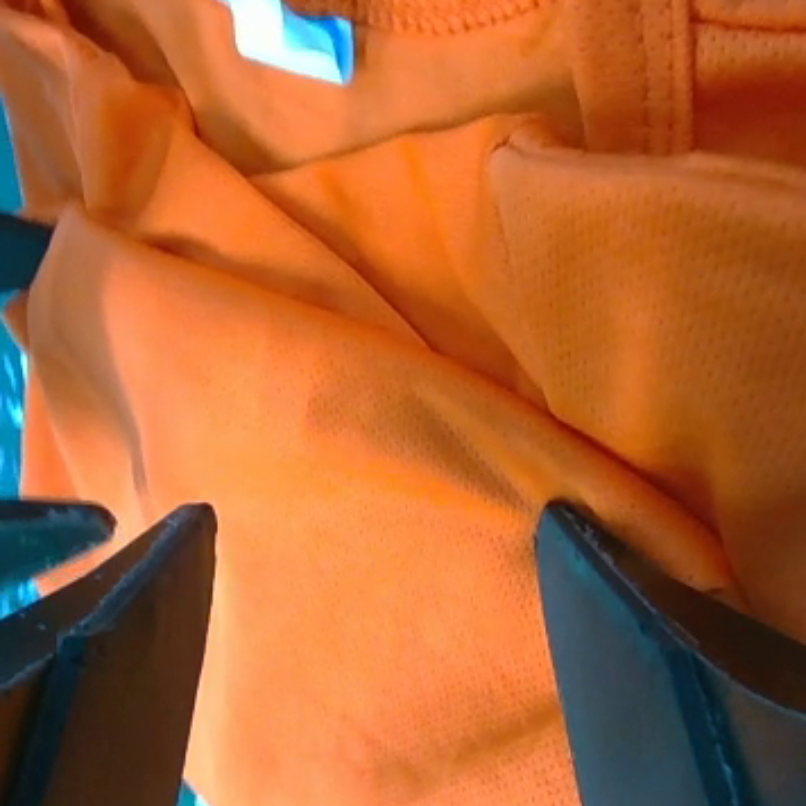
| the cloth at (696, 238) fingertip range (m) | 0.070 |
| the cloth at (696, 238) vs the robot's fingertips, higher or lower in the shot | higher |
